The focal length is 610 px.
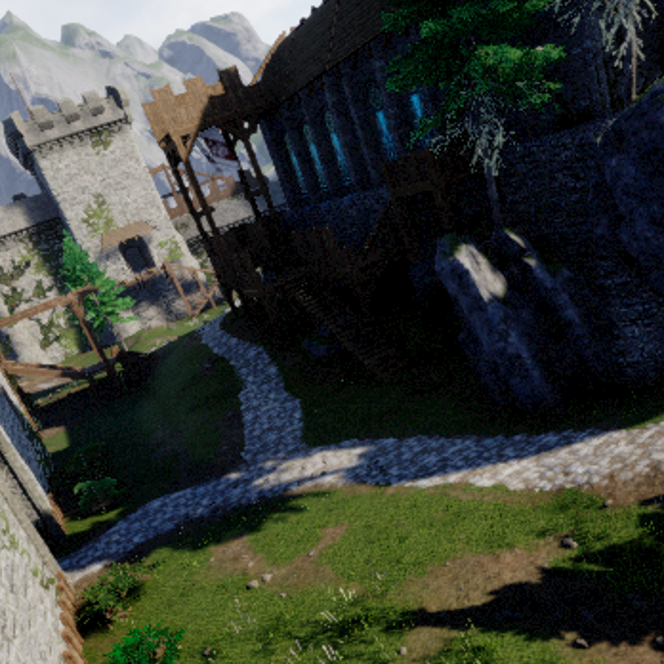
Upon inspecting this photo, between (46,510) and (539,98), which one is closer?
(539,98)

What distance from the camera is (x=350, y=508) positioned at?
743 inches

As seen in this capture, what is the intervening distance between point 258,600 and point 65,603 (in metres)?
6.12

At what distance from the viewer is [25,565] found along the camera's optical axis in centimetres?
1663

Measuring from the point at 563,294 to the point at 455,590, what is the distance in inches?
432

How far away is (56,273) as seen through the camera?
6766 cm

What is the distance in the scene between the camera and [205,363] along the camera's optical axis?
36.8 meters

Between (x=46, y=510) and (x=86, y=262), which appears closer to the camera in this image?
(x=46, y=510)

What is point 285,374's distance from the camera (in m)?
31.3

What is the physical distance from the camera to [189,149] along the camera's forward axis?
3632cm

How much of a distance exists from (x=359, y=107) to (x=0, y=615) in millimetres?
26670

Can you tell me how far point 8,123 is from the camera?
204 feet

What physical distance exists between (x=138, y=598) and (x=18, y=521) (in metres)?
4.39

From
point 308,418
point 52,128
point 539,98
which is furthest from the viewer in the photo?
point 52,128

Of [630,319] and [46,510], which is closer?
[630,319]

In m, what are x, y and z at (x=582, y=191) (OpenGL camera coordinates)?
(8.38, 4.50, -20.80)

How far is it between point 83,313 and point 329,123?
20910 mm

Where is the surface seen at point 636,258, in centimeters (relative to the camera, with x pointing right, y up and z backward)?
(890, 203, -1789)

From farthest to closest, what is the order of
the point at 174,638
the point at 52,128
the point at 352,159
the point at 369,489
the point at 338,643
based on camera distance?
the point at 52,128 > the point at 352,159 > the point at 369,489 > the point at 174,638 > the point at 338,643

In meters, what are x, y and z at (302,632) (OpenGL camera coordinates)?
(-0.71, -7.36, -14.03)

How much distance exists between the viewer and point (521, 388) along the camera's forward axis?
20.6 meters

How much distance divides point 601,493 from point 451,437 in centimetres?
687

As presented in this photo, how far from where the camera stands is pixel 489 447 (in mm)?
19473
